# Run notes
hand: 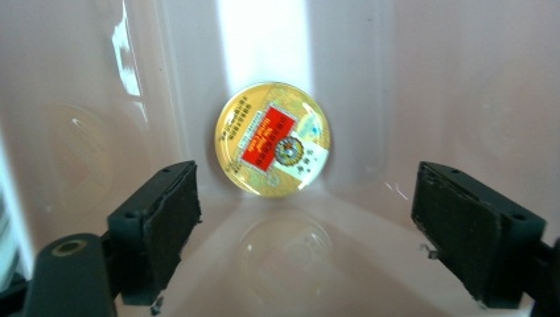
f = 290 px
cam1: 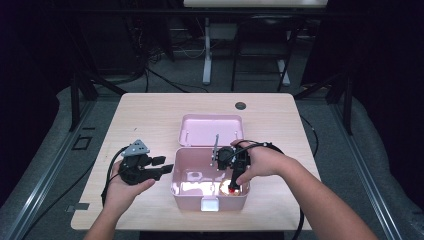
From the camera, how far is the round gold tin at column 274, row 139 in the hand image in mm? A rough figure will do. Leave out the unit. 173
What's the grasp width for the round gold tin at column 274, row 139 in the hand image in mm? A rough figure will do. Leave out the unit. 68
